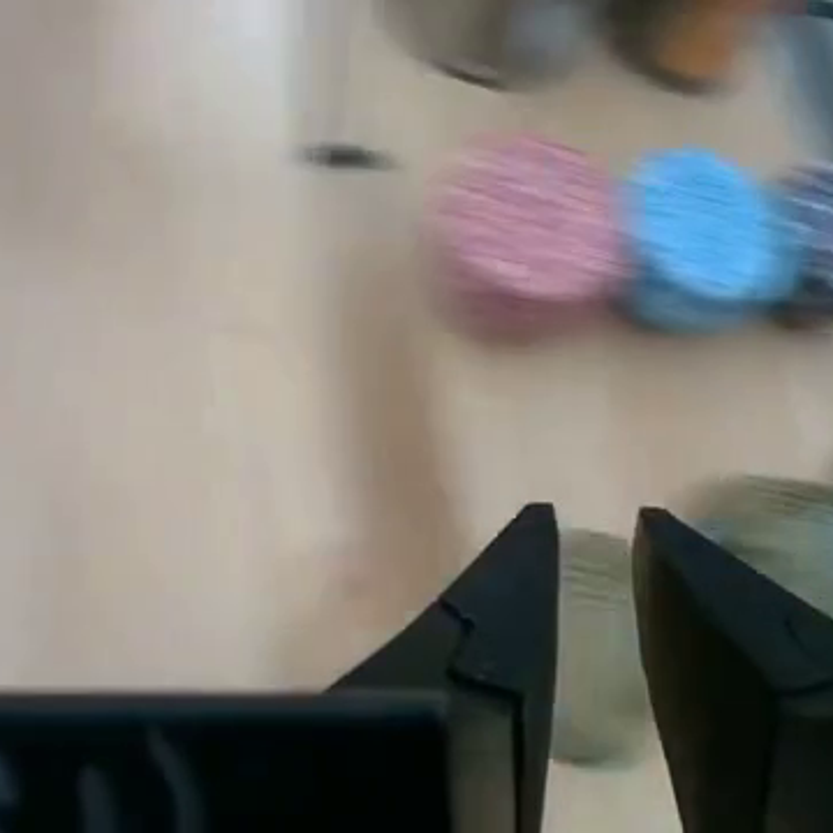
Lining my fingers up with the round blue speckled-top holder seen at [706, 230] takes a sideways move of 4.8 cm right.
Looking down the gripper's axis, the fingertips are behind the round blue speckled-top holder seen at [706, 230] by 16.2 cm.
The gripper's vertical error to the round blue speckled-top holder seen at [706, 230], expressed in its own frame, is 2.6 cm up.
